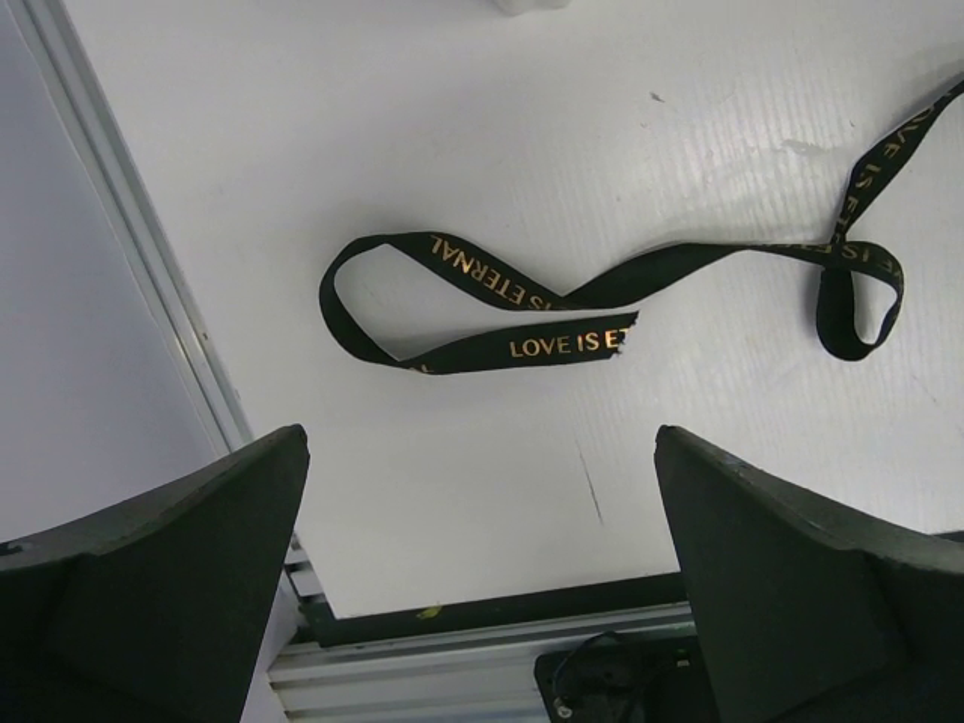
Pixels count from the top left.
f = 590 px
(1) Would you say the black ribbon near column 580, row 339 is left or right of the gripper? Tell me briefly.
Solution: Right, that's it.
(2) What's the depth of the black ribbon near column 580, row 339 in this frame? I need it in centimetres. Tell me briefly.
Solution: About 32.6 cm.
